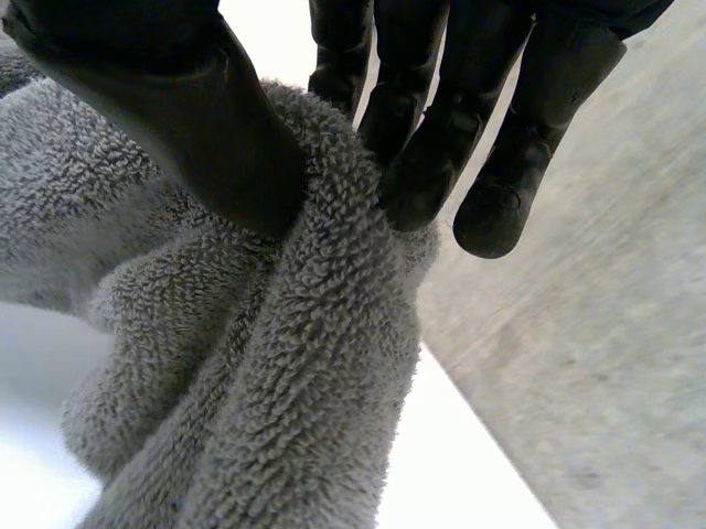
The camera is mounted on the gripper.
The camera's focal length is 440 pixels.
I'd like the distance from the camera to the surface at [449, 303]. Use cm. 67.0cm.
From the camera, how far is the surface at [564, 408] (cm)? 54.8cm.
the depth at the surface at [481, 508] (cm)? 48.5cm.
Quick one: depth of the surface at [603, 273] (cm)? 53.5cm.
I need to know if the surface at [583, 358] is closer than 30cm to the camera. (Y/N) N.
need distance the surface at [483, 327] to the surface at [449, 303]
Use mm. 65mm.
